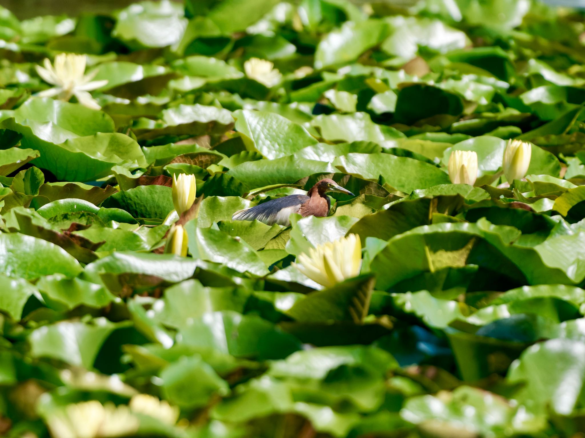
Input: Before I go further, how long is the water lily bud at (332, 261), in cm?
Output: About 14 cm.
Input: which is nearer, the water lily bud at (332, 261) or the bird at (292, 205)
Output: The water lily bud.
